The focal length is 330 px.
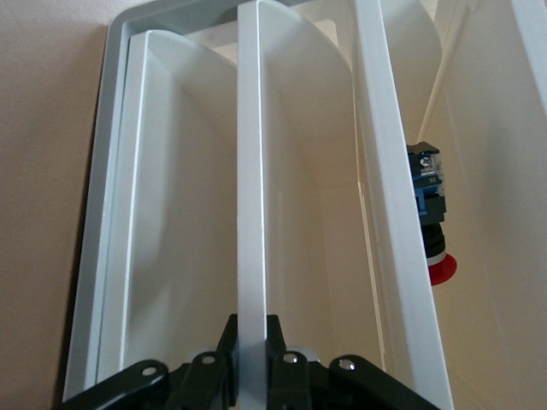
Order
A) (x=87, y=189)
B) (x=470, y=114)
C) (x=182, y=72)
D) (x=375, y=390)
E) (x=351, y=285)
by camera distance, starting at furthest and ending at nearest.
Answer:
(x=351, y=285), (x=182, y=72), (x=470, y=114), (x=87, y=189), (x=375, y=390)

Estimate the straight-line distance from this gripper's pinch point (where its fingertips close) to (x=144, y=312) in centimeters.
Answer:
5.9

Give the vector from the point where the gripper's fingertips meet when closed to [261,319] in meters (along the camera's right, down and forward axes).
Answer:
(0.004, -0.017, -0.030)

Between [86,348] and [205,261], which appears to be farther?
[205,261]

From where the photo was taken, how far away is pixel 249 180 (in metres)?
0.153

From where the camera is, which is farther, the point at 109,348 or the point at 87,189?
the point at 87,189

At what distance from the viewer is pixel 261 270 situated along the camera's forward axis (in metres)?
0.140

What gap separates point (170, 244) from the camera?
20.2cm

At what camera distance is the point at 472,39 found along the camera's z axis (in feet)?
0.624

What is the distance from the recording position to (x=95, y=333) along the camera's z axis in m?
0.152

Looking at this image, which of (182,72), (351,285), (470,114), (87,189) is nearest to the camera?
(87,189)

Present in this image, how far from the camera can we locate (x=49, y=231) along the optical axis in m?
0.151

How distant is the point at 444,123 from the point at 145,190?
8.78 inches

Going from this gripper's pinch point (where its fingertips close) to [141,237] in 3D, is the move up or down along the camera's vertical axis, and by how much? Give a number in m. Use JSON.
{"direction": "up", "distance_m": 0.047}

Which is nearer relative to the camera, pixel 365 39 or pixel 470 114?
pixel 365 39

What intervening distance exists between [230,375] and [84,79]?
16.9 cm

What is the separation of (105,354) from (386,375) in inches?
4.88

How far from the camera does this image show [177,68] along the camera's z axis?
0.733 ft

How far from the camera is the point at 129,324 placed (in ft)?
0.520

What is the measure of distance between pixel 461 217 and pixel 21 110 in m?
0.271

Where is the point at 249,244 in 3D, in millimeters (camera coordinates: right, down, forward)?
(-12, 16, 144)

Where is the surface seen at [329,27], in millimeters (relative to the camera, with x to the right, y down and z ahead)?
(35, -118, 215)

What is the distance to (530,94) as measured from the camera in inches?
5.55

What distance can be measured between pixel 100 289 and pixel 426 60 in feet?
0.814

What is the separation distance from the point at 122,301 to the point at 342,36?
0.671 ft

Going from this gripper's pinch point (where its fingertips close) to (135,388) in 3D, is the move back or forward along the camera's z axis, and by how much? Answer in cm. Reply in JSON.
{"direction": "back", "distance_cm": 6.4}

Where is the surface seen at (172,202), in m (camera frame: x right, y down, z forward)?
(-0.066, -0.004, 0.211)
